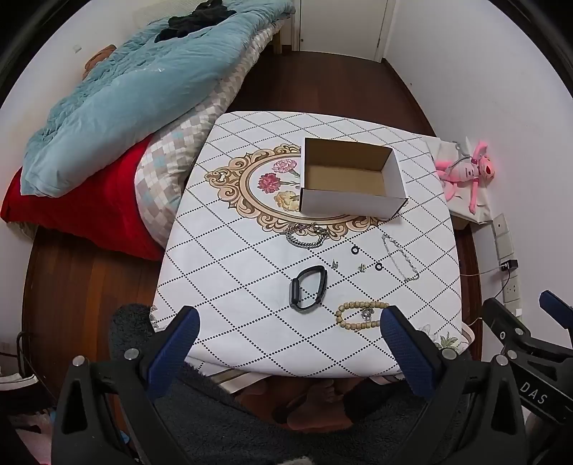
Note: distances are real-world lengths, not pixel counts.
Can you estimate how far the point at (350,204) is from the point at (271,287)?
~0.182m.

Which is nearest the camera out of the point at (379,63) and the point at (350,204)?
The point at (350,204).

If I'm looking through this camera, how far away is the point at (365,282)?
~0.333m.

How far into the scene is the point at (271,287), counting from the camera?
~0.329m.

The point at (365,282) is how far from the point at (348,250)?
~0.059m.

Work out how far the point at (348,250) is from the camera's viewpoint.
~0.352m.

